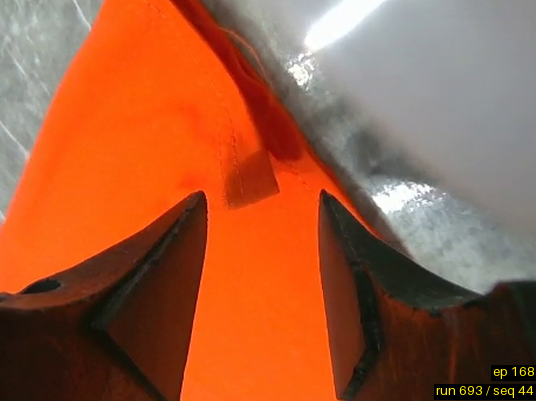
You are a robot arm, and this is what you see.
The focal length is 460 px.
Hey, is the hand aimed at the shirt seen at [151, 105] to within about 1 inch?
no

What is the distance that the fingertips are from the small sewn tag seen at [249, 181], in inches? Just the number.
0.6

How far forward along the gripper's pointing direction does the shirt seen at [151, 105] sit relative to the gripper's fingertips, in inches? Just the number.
2.0

